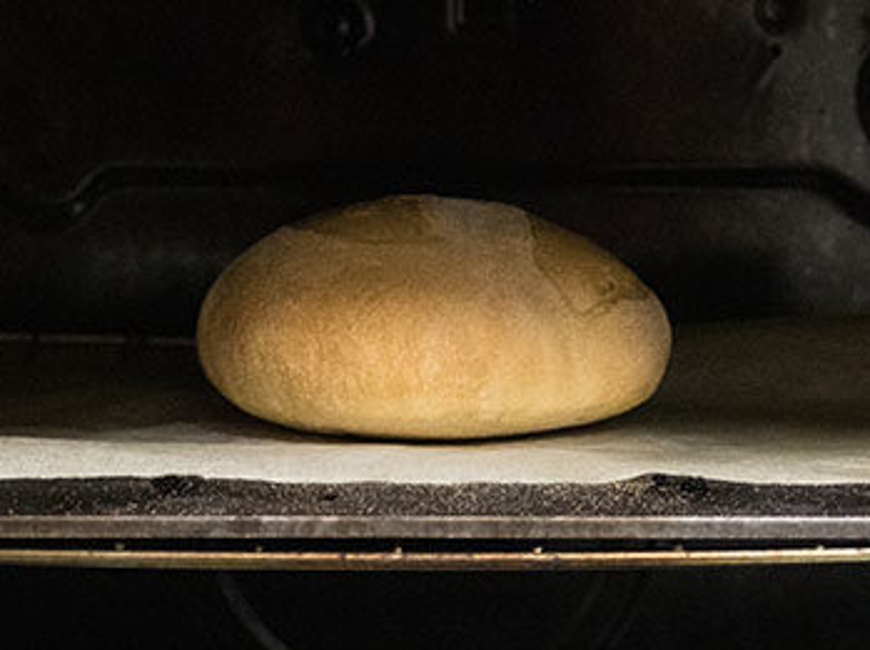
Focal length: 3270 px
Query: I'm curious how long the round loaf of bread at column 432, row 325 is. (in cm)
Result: A ruler laid along the round loaf of bread at column 432, row 325 would read about 15.5 cm.
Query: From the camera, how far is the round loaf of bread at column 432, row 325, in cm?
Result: From where the picture was taken, the round loaf of bread at column 432, row 325 is about 106.2 cm away.
